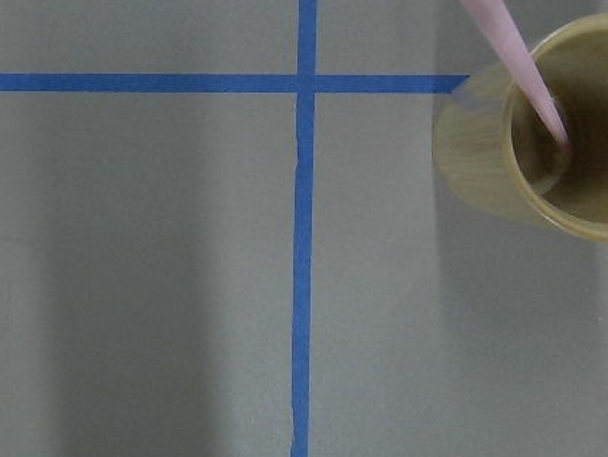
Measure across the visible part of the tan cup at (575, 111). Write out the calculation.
Real size ≈ 7.5 cm
Edge pixels: (575, 20), (575, 235)
Size in the image = 235 - 20 = 215 px
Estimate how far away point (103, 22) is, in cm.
37.2
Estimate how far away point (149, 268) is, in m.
0.377
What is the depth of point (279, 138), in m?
0.369
